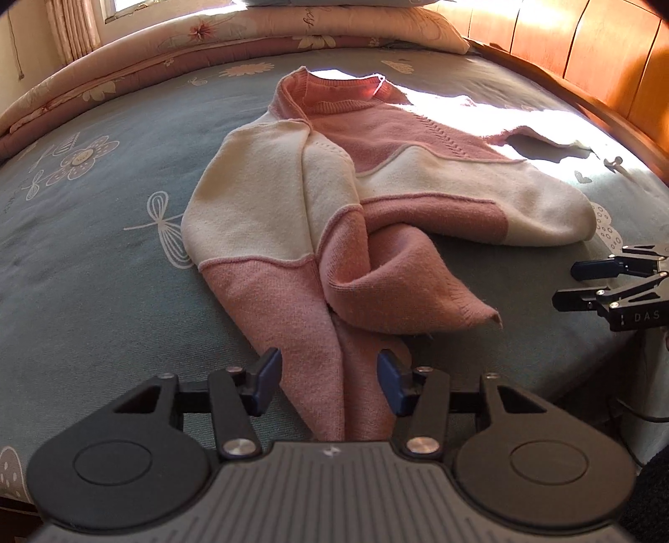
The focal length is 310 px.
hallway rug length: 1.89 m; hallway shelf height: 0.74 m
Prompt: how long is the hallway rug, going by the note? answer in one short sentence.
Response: the hallway rug is 1.89 m long.

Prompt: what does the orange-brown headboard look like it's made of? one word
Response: wood

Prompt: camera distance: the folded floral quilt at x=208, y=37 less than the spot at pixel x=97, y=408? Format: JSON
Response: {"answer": false}

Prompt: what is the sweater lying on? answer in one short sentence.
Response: the sweater is lying on the bed.

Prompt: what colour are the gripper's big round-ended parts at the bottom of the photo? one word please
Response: black

